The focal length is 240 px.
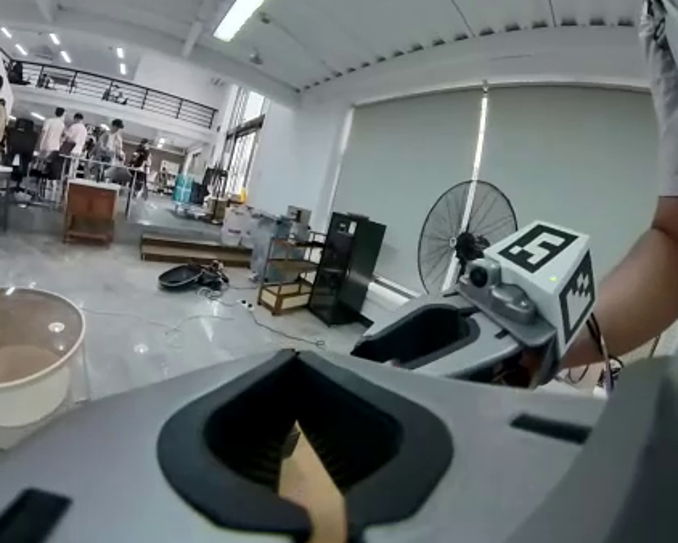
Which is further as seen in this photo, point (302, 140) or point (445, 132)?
point (302, 140)

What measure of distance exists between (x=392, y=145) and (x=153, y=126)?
573.8 centimetres

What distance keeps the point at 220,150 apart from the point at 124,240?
12.668ft

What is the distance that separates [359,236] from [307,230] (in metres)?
1.027

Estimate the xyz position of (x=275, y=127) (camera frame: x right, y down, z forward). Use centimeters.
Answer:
(-113.5, -271.2, 395.4)

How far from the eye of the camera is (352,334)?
2341mm

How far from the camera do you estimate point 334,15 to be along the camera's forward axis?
1.546 meters

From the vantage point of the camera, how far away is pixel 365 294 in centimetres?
255.6

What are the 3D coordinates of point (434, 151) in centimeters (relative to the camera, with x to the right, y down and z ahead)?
(100.7, -117.4, 225.4)

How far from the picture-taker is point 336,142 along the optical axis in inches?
118.11

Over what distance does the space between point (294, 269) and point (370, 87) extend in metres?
2.366

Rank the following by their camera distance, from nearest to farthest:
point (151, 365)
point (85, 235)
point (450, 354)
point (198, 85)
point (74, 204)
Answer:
point (450, 354), point (151, 365), point (74, 204), point (85, 235), point (198, 85)

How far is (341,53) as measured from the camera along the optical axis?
219.3 centimetres

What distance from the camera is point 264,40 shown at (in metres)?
1.986

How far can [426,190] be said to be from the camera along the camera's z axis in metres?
2.343

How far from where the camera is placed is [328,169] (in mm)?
3065

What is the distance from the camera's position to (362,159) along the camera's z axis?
288.1cm

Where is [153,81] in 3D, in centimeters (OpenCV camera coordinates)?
(-437.0, -456.4, 366.5)

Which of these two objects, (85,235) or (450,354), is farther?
(85,235)

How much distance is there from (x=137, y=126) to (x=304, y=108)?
4.448 meters

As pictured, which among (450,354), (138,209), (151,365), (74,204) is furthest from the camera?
(138,209)

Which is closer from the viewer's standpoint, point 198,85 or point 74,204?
point 74,204

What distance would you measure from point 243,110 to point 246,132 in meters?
0.661
